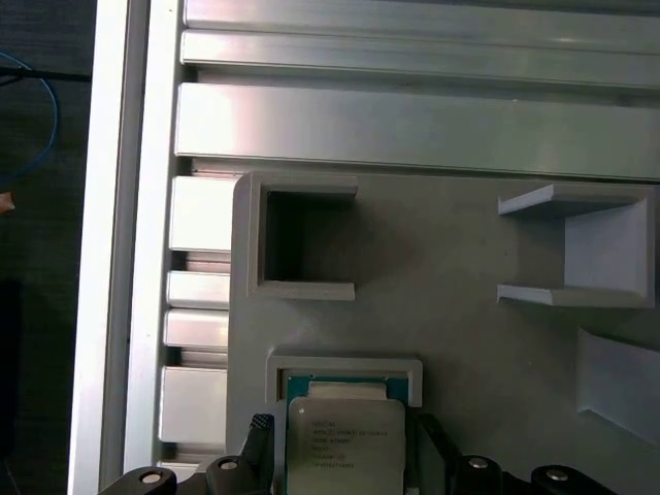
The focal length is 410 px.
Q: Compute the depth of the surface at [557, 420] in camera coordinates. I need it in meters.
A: 0.163
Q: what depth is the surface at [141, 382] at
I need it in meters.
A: 0.169
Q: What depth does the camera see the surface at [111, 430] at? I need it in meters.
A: 0.169
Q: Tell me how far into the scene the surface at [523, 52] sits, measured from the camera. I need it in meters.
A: 0.172
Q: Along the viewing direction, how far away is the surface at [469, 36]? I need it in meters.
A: 0.172
